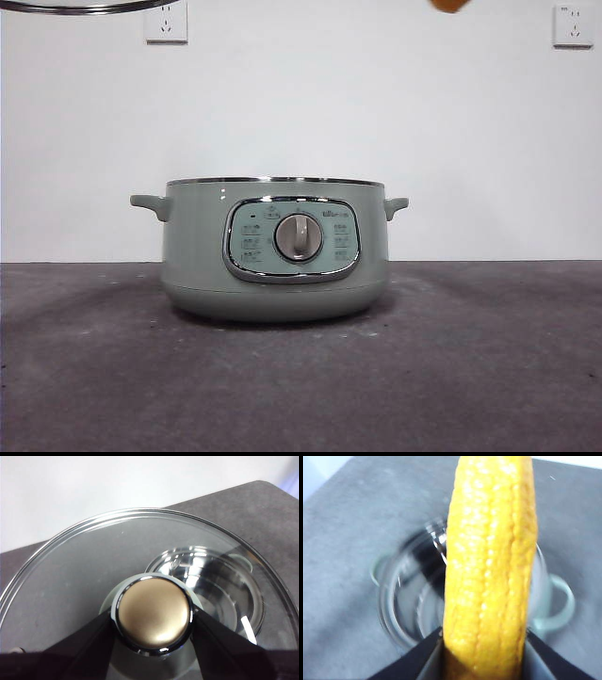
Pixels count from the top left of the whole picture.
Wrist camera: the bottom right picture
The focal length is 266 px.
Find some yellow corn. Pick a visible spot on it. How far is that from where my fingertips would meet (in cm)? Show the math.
Where the fingertips would meet: pixel (485, 633), depth ~ 13.4 cm
Yellow corn: pixel (489, 570), depth ~ 9.7 cm
Ahead = object depth - fingertip depth = 9.7 - 13.4 = -3.7 cm
Right of the fingertips ~ 0.2 cm
Down from the fingertips ~ -3.0 cm
Distance = sqrt(ahead**2 + right**2 + down**2) = sqrt((-3.7)**2 + 0.2**2 + (-3.0)**2) = 4.8 cm
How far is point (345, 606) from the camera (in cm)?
55.4
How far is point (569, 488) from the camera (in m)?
0.601
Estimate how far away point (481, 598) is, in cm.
9.8
